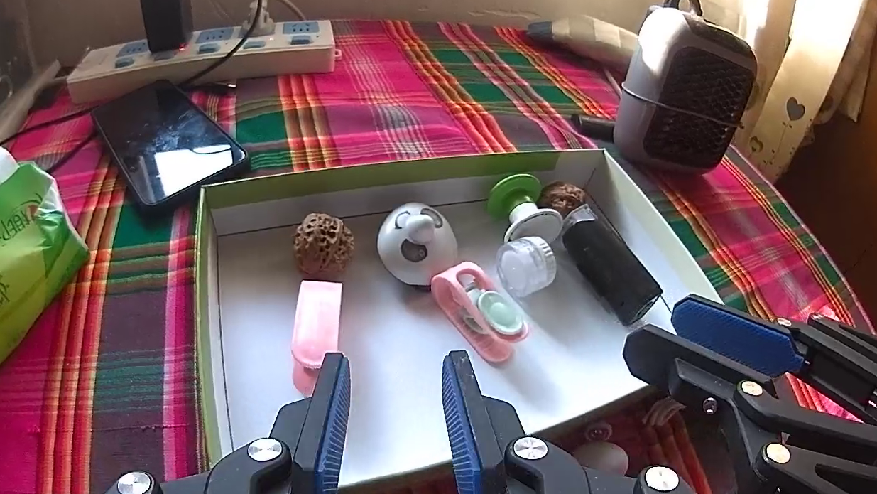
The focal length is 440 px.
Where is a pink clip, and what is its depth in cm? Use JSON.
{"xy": [317, 304], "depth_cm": 17.3}
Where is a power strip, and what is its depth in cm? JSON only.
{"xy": [297, 47], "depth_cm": 33.6}
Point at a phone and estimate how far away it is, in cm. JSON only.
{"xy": [164, 143], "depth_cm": 25.8}
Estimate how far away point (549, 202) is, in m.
0.24
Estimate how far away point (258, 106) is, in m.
0.30
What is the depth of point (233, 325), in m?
0.19
